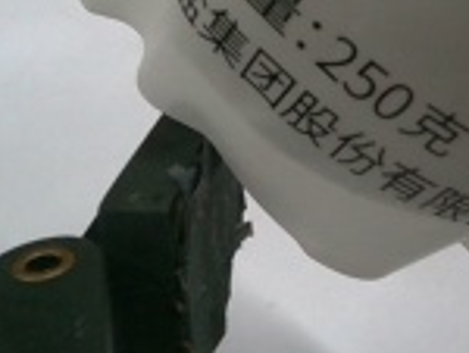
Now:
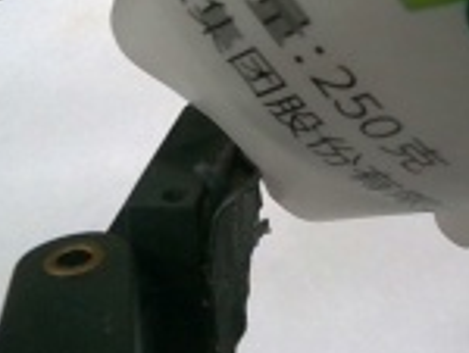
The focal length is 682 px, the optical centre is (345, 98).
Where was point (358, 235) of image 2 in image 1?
hidden
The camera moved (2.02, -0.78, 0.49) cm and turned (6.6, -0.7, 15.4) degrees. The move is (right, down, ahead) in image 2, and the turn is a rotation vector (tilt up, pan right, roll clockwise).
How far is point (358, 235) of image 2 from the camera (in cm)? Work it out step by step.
In image 1: hidden, so can't triangulate
Depth ≈ 19.5 cm
